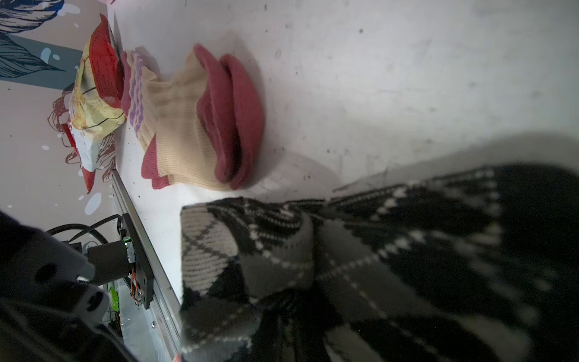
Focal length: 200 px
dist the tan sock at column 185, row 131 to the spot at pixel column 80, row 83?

Taking depth into account, the tan sock at column 185, row 131 and the spot at pixel column 80, row 83 are 32.6 cm apart.

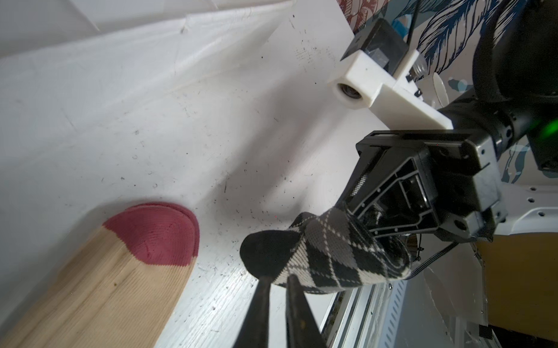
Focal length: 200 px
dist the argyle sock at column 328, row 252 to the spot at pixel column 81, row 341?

Taking depth into account, the argyle sock at column 328, row 252 and the spot at pixel column 81, row 341 are 16.9 cm apart.

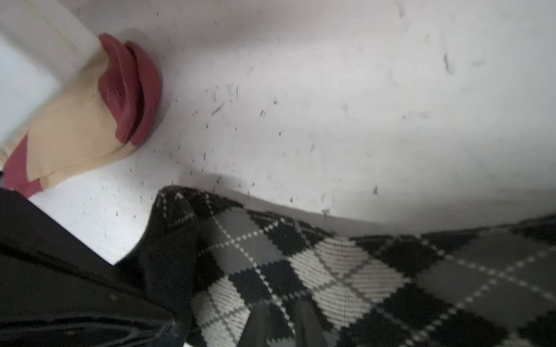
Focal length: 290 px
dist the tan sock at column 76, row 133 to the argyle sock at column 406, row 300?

Taking depth into account, the tan sock at column 76, row 133 and the argyle sock at column 406, row 300 are 24.2 cm apart.

